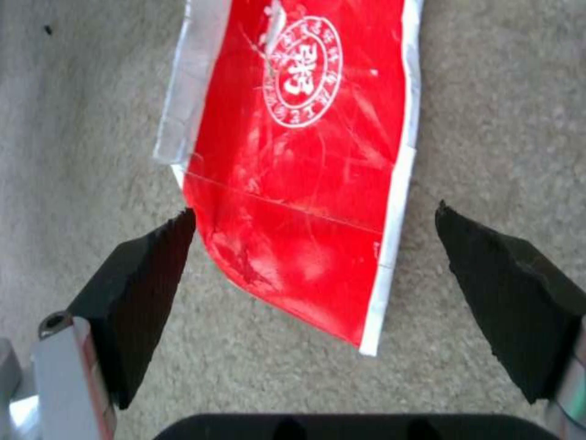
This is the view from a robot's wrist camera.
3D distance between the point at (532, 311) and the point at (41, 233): 398 mm
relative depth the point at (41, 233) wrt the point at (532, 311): 230 mm
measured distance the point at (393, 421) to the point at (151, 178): 224 mm
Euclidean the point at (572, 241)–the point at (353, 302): 82 mm
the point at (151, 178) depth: 228 mm
